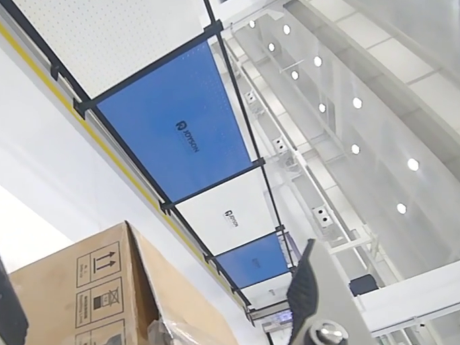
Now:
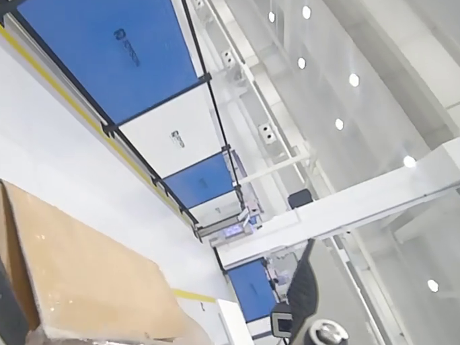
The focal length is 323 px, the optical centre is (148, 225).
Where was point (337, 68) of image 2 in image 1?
[394, 153]
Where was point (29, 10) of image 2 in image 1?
[107, 107]
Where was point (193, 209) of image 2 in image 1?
[245, 289]
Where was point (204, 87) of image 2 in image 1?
[257, 170]
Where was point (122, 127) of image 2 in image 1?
[178, 205]
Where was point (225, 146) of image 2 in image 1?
[279, 226]
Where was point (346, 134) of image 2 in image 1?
[410, 219]
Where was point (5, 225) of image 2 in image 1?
[130, 253]
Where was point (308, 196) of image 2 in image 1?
[372, 282]
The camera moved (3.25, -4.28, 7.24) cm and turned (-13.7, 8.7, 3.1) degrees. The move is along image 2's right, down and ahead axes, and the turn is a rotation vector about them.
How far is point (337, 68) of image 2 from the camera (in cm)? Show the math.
In image 1: (394, 153)
Lens distortion: too large to triangulate
Depth by eye ~ 811.7 cm
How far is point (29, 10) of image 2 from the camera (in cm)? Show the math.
In image 1: (107, 107)
Lens distortion: too large to triangulate
Depth by eye ~ 203.6 cm
